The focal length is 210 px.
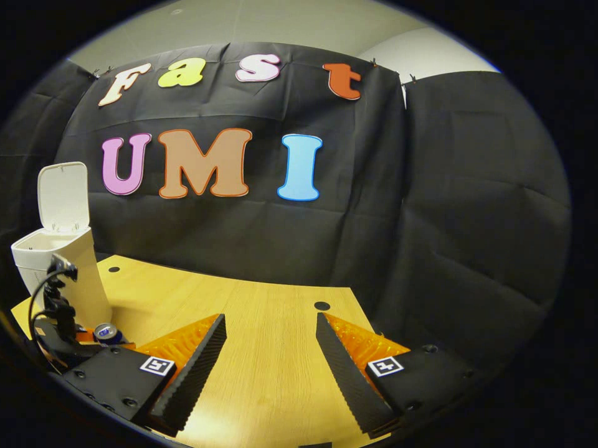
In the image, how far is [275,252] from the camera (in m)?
0.787

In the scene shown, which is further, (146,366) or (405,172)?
(405,172)

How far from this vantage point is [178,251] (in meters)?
0.723

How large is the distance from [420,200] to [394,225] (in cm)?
17.8

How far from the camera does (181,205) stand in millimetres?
690

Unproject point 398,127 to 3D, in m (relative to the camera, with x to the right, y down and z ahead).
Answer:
(0.482, -0.519, 0.783)

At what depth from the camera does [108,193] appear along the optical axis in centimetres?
59.8

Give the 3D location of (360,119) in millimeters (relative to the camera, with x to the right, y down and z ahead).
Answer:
(279, -510, 748)

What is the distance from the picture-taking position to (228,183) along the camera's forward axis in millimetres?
706

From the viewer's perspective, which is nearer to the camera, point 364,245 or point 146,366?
point 146,366

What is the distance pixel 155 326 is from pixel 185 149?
0.690 m

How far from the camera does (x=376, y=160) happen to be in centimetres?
78.7

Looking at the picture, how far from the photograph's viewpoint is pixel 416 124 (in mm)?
783

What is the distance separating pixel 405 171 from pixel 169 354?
1006 mm

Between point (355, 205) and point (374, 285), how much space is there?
1.437 feet

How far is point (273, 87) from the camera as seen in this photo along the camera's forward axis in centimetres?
66.1

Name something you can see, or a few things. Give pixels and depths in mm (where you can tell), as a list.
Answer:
- bare wooden table (263,373): 297 mm
- can (104,330)
- bin (85,286)
